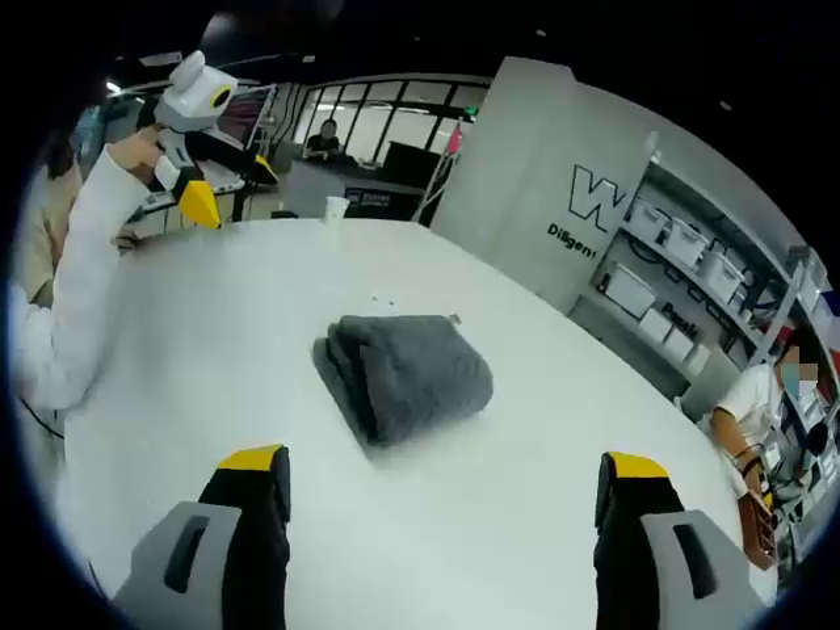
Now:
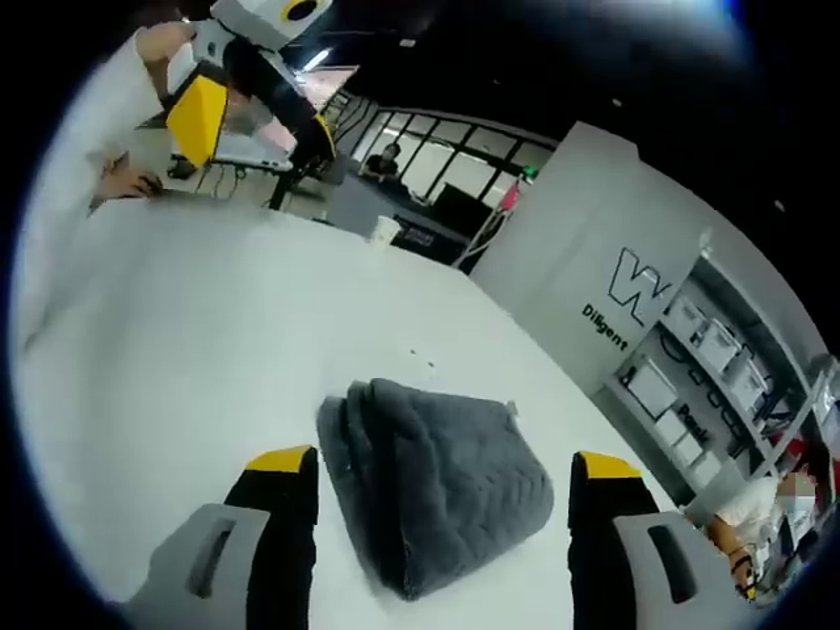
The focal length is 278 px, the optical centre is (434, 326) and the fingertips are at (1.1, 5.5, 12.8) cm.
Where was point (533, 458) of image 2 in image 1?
[469, 348]
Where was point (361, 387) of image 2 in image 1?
[335, 326]
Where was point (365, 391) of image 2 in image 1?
[337, 327]
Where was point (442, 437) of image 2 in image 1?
[394, 344]
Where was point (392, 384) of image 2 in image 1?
[354, 317]
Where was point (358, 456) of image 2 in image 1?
[342, 369]
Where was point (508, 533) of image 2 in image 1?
[450, 398]
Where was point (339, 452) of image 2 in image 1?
[329, 369]
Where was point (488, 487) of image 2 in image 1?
[430, 368]
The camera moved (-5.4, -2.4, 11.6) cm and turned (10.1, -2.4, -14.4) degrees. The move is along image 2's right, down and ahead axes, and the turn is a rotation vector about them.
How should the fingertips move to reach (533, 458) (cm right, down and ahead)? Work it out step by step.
Same point in image 1: (469, 348)
Lens distortion: too large to triangulate
Estimated depth ≈ 24.4 cm
Right of the camera ≈ 9.9 cm
Down from the camera ≈ 13.2 cm
From the fingertips = (right, down, depth) - fingertips = (9.9, 13.2, 24.4) - (1.1, 5.5, 12.8) = (8.8, 7.7, 11.6) cm
Between the fingers? no
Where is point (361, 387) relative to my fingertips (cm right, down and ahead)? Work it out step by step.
Same point in image 1: (335, 326)
Lens distortion: too large to triangulate
Estimated depth ≈ 24.1 cm
Right of the camera ≈ -6.6 cm
Down from the camera ≈ 5.5 cm
From the fingertips = (right, down, depth) - fingertips = (-6.6, 5.5, 24.1) - (1.1, 5.5, 12.8) = (-7.7, 0.0, 11.3) cm
Between the fingers? no
